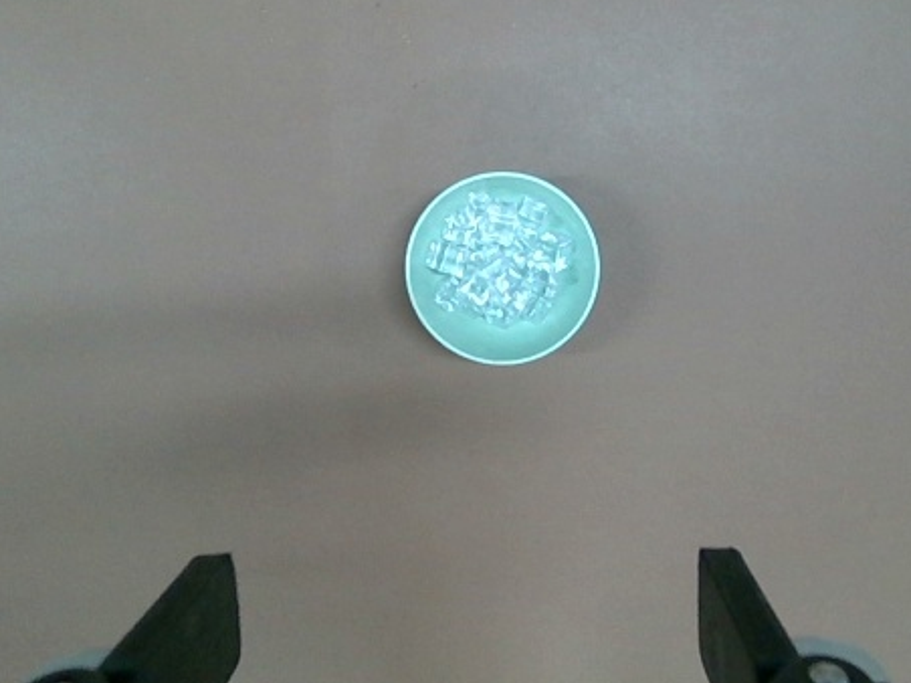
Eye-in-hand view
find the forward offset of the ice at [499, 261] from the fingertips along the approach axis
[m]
approximately 0.413 metres
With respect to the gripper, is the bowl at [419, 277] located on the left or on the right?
left
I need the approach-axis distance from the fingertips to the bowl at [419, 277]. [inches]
approximately 15.8 inches
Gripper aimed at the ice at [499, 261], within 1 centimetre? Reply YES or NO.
NO
